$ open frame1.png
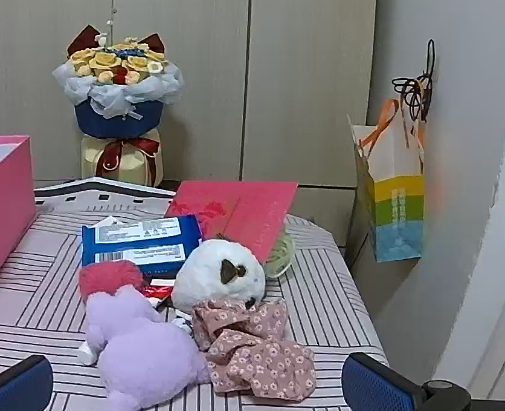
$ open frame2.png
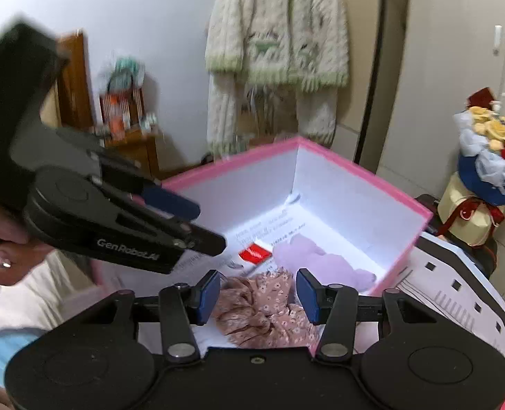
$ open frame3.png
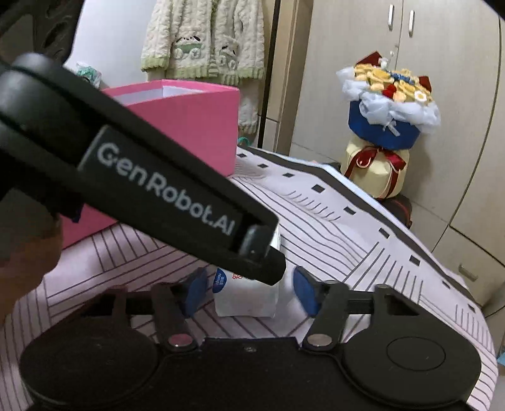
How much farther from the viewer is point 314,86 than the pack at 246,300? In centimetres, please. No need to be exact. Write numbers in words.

Sixty-three centimetres.

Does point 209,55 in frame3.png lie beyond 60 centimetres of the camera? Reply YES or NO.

YES.

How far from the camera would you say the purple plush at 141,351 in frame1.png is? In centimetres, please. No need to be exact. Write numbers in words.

Twenty-nine centimetres.

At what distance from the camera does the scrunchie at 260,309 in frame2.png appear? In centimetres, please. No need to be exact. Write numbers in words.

Twenty-two centimetres.

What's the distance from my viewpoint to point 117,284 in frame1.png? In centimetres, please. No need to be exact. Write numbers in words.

Thirty-nine centimetres.

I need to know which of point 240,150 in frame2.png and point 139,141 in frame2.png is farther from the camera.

Point 240,150 in frame2.png.

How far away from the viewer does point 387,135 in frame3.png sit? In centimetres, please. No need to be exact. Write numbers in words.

Forty-six centimetres.

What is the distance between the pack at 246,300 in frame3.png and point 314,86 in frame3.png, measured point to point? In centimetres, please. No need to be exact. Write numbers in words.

Eighty-eight centimetres.

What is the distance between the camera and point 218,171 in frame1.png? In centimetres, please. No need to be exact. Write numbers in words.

One hundred twenty-five centimetres.

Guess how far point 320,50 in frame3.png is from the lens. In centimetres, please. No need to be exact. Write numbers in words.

Sixty-eight centimetres.

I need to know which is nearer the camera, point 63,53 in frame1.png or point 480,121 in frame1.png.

Point 480,121 in frame1.png.

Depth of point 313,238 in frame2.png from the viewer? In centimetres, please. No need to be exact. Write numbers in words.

Thirty-four centimetres.

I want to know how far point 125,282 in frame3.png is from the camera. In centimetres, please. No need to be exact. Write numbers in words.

Sixteen centimetres.

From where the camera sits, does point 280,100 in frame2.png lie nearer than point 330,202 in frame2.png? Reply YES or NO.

NO.

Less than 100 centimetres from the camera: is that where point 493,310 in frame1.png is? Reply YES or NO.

YES.

